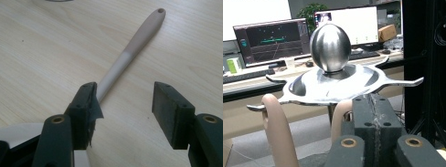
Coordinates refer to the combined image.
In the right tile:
How wide must the gripper open to fit around the egg-shaped knob at x=330, y=47 in centimetres?

2.9 cm.

